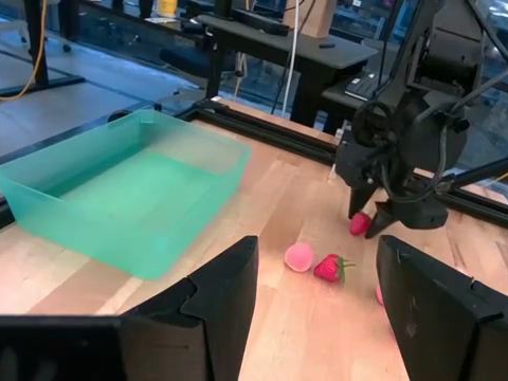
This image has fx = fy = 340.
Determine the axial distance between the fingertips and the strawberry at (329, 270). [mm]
253 millimeters or so.
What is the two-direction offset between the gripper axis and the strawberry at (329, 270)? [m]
It's 0.037 meters right and 0.167 meters down.
